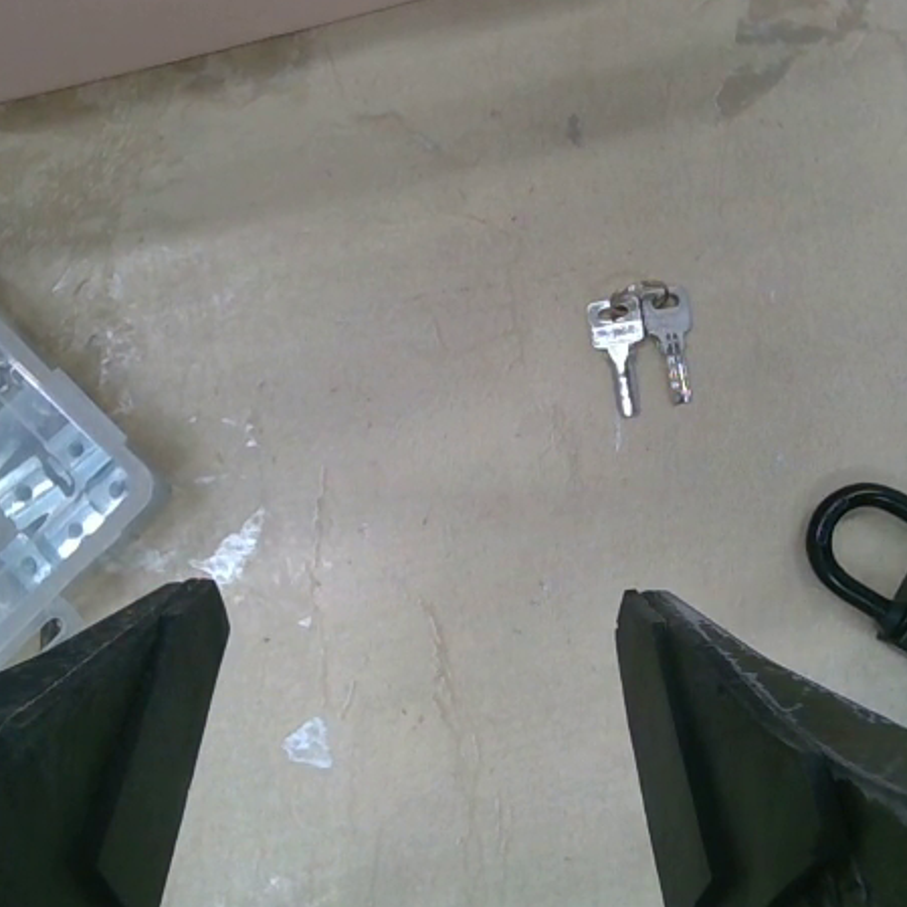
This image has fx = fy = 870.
If the right half of the photo were blacked out, could you still see the key @ (613,314)?
Answer: no
If the gripper is at the image centre, which way, right or left, must it move in the image to reach the key @ (613,314)?
Answer: right
